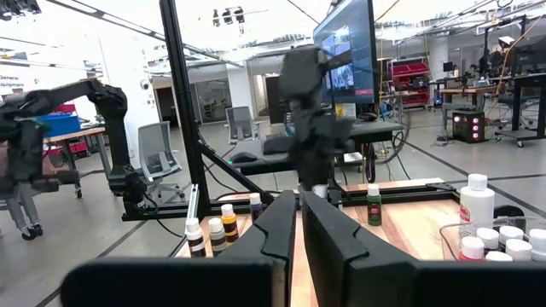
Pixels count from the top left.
Input: How much depth separates the surface at (140, 129) from the surface at (270, 15)? Roughly is fine.
Output: 6 ft
Input: Which is farther out, the surface at (268, 61) or the surface at (370, 199)?
Output: the surface at (268, 61)
Input: Camera-to-surface at (406, 43) range? Roughly is fine.
Output: 17 ft
